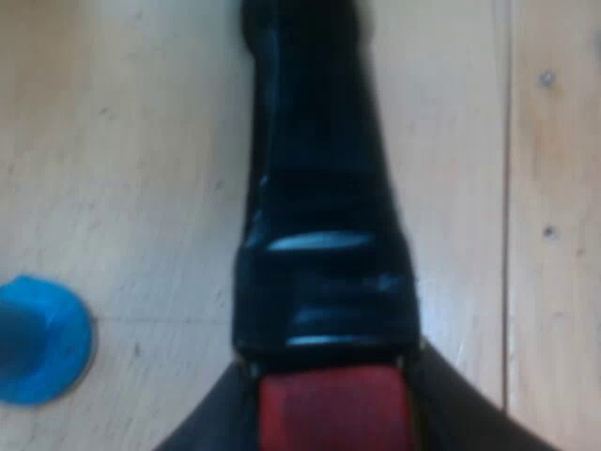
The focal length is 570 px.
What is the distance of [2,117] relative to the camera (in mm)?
268

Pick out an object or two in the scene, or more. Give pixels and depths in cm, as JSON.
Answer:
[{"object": "blue tamper", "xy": [38, 338], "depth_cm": 21.4}, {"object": "pale wooden table", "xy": [122, 141], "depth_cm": 26.2}]

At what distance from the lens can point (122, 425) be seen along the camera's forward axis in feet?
0.744

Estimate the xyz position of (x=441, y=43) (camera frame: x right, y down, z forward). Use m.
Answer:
(0.062, -0.091, 0.267)

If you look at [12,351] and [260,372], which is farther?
[12,351]

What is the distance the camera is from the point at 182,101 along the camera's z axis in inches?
10.48

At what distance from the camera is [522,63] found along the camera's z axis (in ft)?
0.858

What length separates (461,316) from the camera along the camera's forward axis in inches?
9.14

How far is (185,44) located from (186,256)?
10.5cm

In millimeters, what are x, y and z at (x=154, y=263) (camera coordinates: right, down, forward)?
(-66, 10, 245)

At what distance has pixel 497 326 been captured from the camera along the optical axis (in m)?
0.230

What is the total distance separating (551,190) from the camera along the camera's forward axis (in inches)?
9.61

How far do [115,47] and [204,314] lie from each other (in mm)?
138

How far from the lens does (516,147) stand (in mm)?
250

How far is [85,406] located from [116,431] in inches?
0.65

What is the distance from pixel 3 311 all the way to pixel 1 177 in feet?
0.295

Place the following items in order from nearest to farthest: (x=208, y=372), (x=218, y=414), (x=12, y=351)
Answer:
(x=218, y=414) < (x=12, y=351) < (x=208, y=372)

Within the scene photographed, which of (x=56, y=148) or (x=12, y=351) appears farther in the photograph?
(x=56, y=148)
